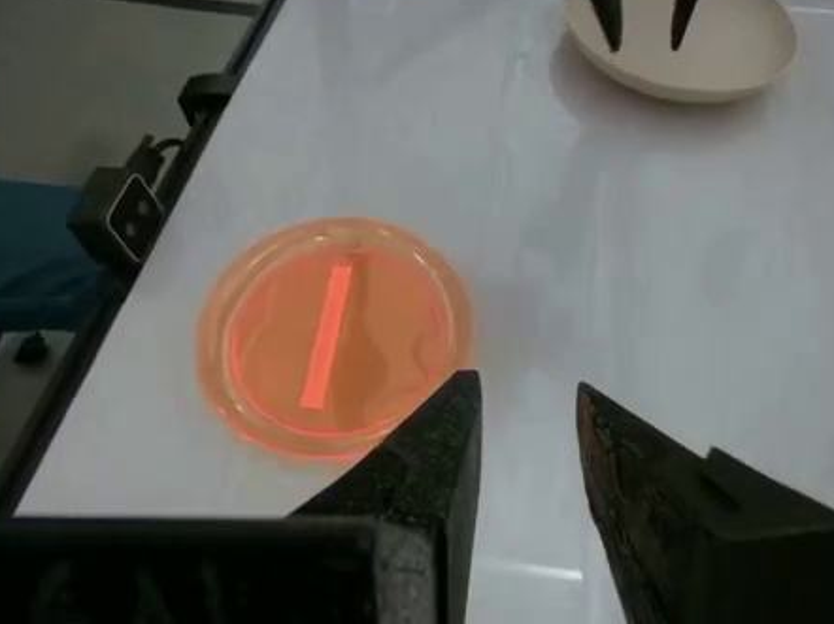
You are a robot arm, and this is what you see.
<question>Side offset from my fingertips to the orange plate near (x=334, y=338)? Report lengths in mm.</question>
<answer>left: 85</answer>
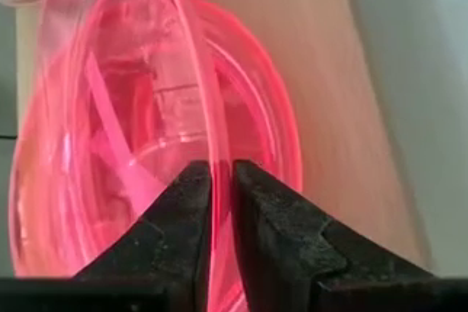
<question>Side offset from my fingertips to the shelf board near (x=295, y=15)? Report lengths in mm.</question>
<answer>right: 29</answer>
